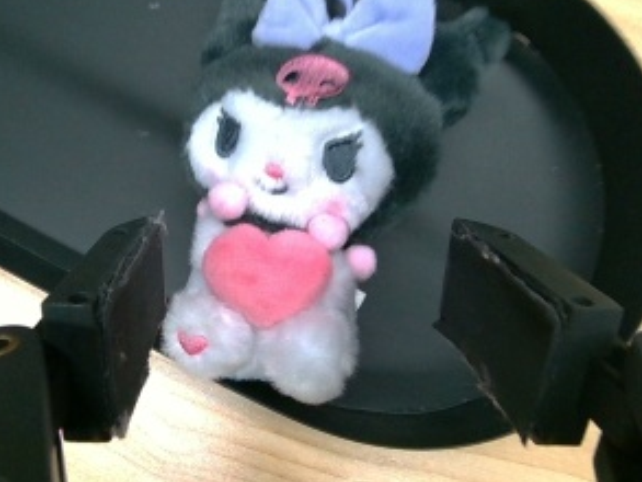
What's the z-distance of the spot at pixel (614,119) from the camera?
0.166 metres
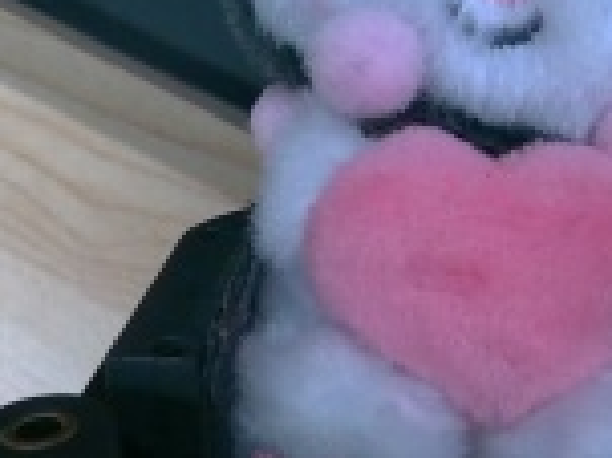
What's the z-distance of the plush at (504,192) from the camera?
0.070 metres
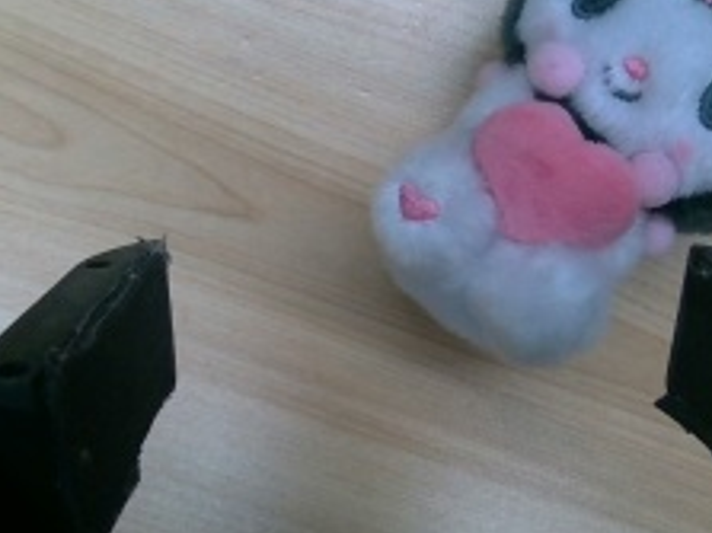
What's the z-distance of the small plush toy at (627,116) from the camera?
0.129 metres
